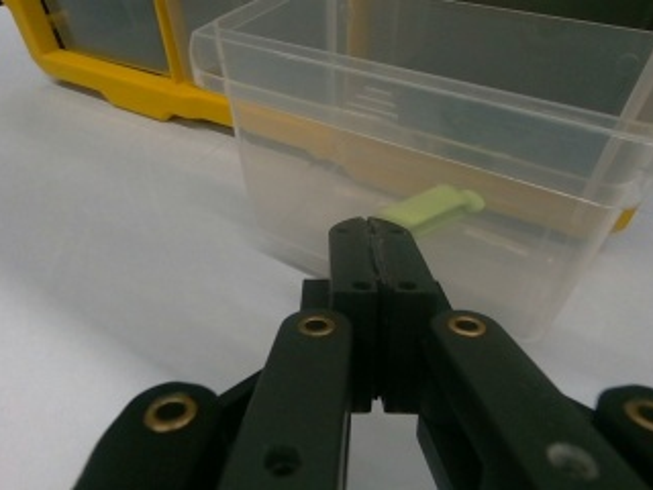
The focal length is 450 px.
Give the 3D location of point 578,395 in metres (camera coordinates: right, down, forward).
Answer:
(0.088, 0.052, 0.153)

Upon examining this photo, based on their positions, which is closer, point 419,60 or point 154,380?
point 154,380

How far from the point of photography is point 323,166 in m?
0.140

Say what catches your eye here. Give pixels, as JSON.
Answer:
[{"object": "clear plastic drawer", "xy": [449, 154]}]

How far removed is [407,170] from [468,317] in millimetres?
51

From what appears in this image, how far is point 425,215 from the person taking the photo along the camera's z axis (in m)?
0.111

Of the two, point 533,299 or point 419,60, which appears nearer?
point 533,299

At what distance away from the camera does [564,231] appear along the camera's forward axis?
0.109 m

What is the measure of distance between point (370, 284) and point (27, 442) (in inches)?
5.25

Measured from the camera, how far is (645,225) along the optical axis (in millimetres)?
218

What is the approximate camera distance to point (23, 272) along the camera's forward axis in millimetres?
197

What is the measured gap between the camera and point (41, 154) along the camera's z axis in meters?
0.268

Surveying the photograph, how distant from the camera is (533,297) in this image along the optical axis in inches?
5.06

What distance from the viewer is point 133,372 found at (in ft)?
0.531

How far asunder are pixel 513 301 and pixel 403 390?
67 millimetres

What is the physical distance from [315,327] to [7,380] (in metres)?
0.144

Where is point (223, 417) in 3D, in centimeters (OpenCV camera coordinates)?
(-1.4, 2.4, 6.1)

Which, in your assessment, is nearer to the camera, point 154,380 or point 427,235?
point 427,235
